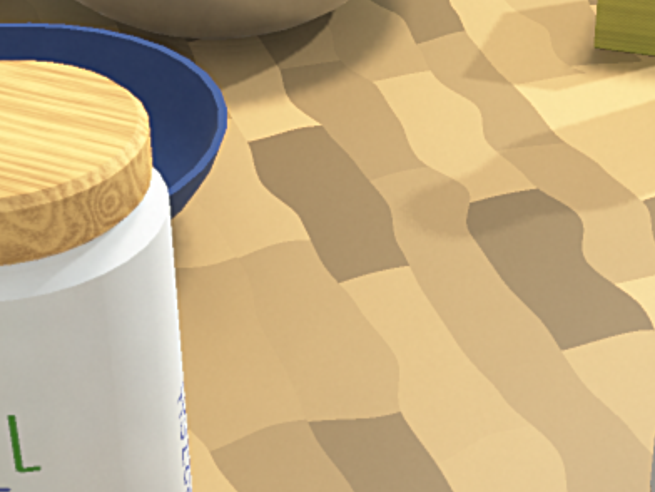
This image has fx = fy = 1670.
The distance from the camera to the surface at (204, 457) is 46.8cm.
The jar located at (20, 375) lies at a distance from the surface at (32, 260) of about 2.4cm.
The camera is separated from the surface at (32, 260) by 32.6cm.
The jar located at (20, 375) sits 33.4cm from the camera.
The direct distance between the surface at (645, 424) and the surface at (654, 123) works out to 18.8cm.
Relative to the camera, the surface at (654, 123) sits at a depth of 63.5cm.
Relative to the camera, the surface at (84, 143) sits at a depth of 33.6cm.
Relative to the camera, the surface at (450, 300) sits at a depth of 53.4cm.
